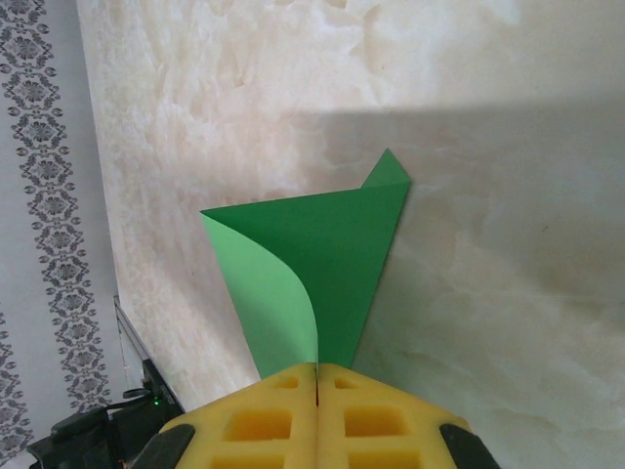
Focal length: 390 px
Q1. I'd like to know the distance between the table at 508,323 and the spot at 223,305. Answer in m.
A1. 0.224

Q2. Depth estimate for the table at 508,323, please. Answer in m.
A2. 0.117

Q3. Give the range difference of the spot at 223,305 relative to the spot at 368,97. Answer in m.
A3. 0.153

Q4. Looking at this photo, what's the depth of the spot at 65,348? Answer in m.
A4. 0.694

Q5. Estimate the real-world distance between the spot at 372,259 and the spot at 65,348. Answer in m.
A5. 0.751

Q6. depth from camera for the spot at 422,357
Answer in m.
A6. 0.147

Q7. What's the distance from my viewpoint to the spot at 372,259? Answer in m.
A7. 0.142

